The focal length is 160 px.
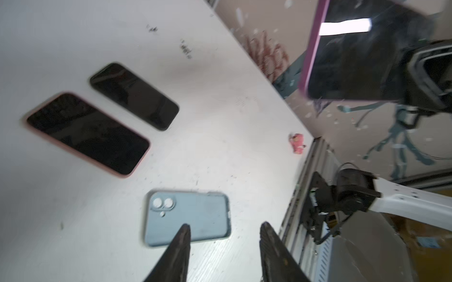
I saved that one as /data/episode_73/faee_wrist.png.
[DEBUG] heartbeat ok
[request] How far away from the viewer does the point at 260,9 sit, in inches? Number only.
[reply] 23.7
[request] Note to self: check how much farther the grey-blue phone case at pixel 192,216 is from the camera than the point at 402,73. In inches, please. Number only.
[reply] 5.5
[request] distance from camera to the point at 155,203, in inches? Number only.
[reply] 10.5
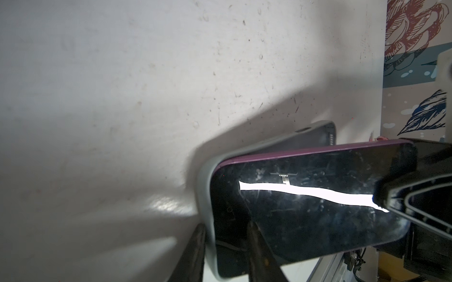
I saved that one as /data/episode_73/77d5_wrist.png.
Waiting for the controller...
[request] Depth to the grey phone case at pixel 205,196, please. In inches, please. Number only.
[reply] 3.5
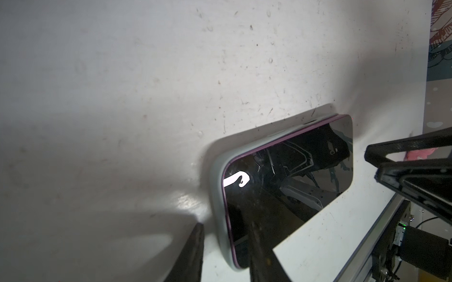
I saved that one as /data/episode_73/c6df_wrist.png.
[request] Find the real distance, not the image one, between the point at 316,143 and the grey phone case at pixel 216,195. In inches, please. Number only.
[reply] 3.6
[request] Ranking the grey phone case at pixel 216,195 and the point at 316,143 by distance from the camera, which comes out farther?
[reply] point at 316,143
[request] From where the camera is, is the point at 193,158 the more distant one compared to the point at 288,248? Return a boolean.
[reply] False
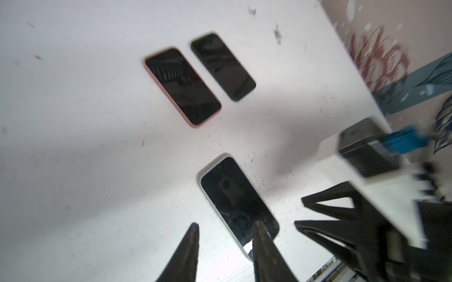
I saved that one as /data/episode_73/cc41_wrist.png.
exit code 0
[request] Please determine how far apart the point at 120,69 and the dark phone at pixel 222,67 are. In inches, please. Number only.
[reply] 7.4
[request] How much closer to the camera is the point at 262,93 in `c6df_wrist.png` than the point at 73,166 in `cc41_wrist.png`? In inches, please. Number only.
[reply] 4.1
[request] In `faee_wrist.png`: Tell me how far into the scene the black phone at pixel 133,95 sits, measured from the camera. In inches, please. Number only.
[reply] 12.2
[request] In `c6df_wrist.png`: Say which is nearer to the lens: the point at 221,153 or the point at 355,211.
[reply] point at 221,153
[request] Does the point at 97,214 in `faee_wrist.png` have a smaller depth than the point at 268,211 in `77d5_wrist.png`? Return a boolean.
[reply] False
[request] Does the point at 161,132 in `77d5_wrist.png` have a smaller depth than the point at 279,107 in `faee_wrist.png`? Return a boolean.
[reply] True
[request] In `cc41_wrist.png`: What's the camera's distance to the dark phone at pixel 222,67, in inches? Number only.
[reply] 13.2
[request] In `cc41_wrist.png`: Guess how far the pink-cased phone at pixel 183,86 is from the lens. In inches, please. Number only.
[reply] 11.4
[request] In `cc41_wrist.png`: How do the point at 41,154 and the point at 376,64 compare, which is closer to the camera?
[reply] point at 41,154
